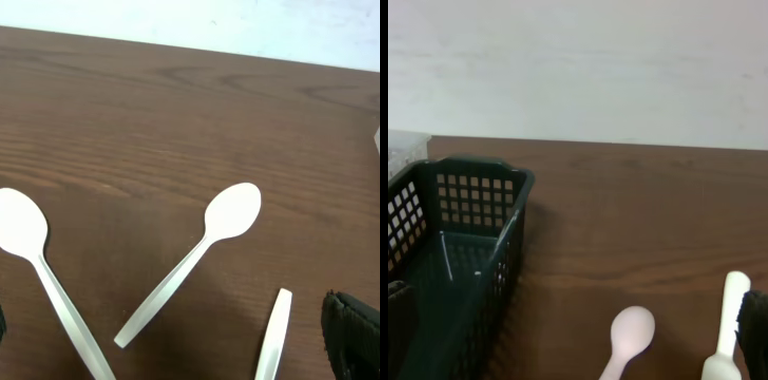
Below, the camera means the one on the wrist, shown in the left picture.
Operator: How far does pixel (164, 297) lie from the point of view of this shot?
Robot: 22.7 cm
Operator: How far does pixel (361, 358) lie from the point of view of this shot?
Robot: 8.3 cm
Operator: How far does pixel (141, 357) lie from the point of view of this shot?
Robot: 19.9 cm
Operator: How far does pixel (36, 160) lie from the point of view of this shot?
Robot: 30.7 cm
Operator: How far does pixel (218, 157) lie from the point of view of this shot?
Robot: 34.9 cm
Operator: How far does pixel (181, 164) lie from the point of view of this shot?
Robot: 33.3 cm
